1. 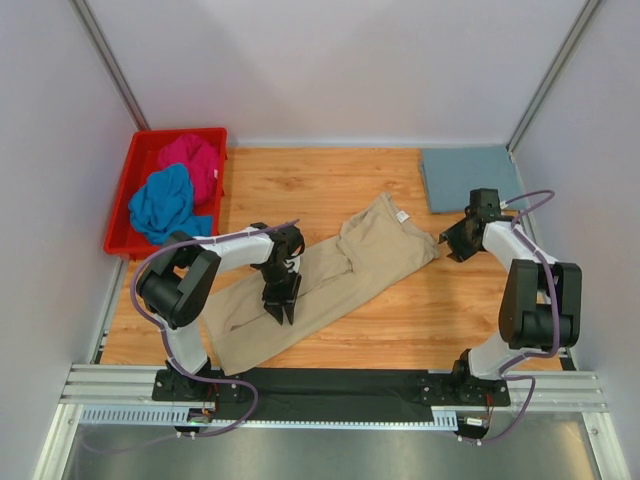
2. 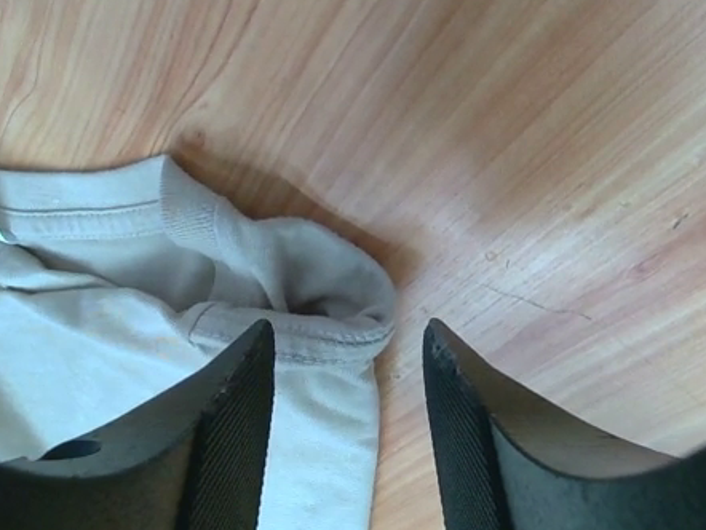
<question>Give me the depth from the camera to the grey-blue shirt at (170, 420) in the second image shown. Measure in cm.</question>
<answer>Approximately 9 cm</answer>
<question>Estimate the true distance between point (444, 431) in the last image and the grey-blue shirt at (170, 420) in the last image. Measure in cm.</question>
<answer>Approximately 6 cm</answer>
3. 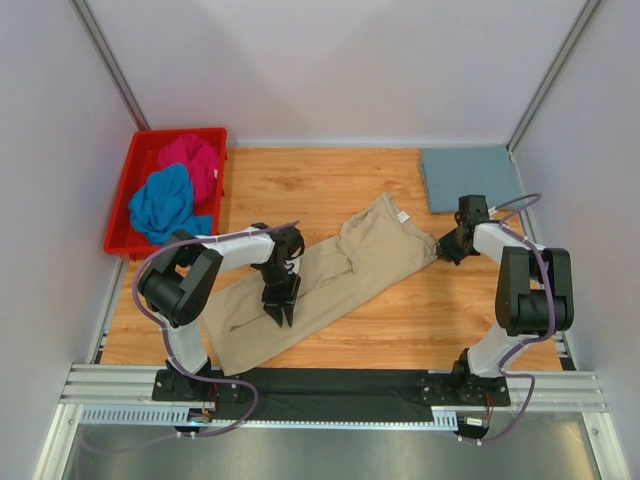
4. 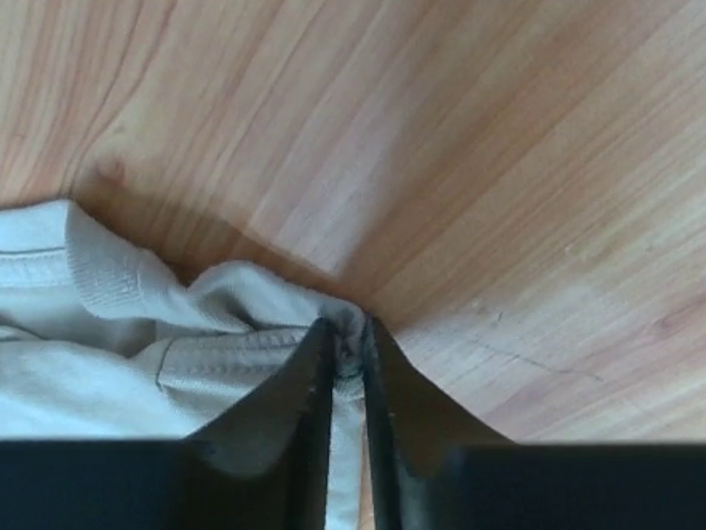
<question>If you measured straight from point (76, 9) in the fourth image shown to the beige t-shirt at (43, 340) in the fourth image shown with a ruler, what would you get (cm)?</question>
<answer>Approximately 10 cm</answer>
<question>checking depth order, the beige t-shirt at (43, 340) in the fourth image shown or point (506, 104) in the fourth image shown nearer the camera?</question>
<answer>Point (506, 104) in the fourth image shown</answer>
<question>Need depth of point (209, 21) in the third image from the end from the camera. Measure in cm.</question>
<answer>Approximately 16 cm</answer>
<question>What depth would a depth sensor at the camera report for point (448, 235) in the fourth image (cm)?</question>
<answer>Approximately 13 cm</answer>
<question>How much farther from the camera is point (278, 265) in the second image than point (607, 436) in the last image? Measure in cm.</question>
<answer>3 cm</answer>
